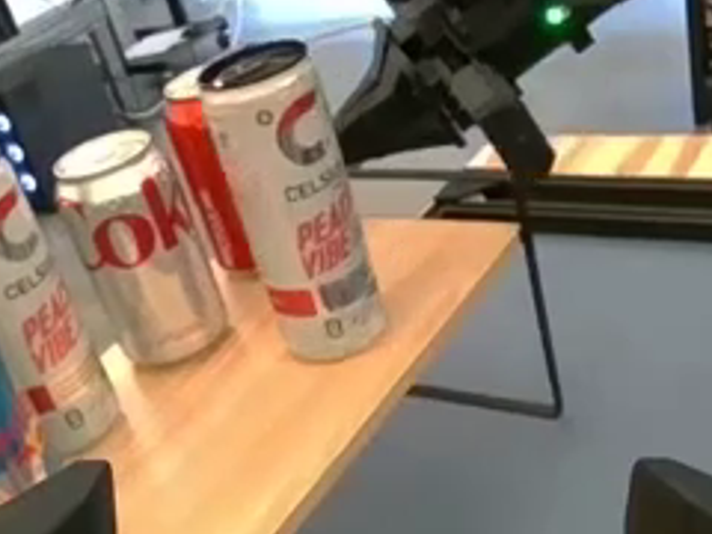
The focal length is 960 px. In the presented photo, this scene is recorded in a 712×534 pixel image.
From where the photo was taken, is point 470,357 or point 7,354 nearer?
point 7,354

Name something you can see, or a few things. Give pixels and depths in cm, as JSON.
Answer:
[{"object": "shelf", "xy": [304, 399], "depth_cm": 46.8}]

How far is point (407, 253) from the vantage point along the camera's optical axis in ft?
1.839

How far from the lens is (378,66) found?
18.79 inches

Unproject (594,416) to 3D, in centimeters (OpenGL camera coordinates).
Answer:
(15.3, -9.8, -63.3)

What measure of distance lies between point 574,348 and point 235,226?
11.18 inches

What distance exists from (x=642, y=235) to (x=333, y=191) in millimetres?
421

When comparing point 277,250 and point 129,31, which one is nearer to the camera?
point 277,250

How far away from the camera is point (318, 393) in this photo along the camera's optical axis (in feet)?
1.545

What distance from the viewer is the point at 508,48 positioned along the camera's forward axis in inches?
18.02

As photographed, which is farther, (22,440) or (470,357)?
(470,357)

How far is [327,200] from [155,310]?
11.1cm

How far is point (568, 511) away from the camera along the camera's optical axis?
22.20 inches

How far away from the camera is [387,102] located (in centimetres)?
46.8

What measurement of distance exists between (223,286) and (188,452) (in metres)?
0.145

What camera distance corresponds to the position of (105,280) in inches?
19.15

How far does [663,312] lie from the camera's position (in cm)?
71.2

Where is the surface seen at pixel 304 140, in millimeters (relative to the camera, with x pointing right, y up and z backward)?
(-25, 57, -445)
